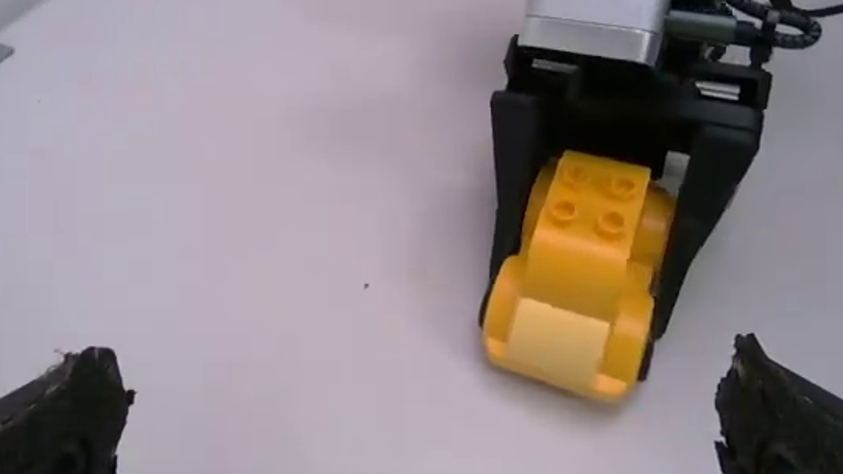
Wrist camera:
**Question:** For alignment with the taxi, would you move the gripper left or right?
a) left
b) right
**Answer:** b)

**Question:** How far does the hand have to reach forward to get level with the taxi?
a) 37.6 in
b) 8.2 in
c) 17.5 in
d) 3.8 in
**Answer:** d)

